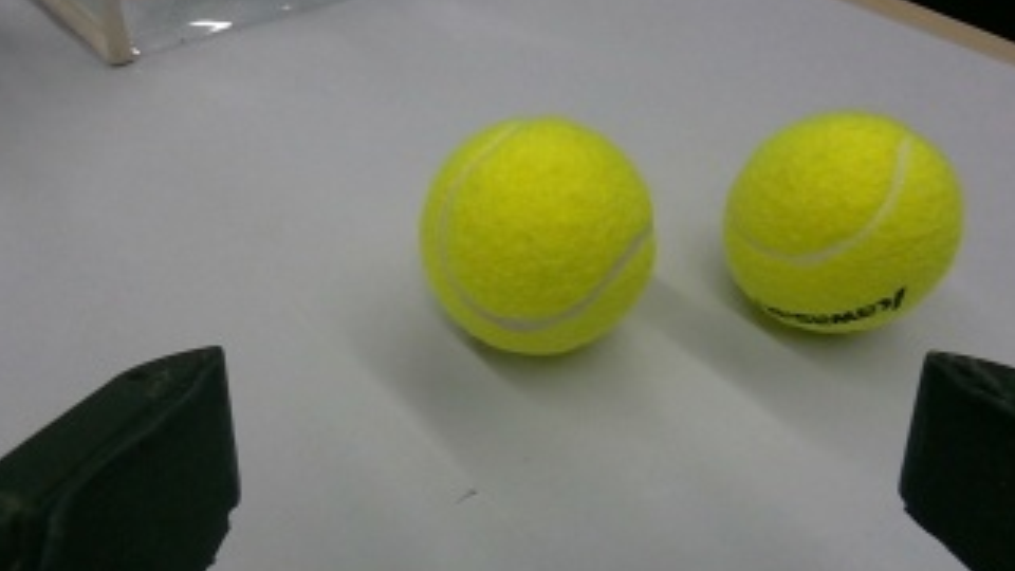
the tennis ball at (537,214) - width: 6 centimetres.
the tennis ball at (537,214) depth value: 17 centimetres.
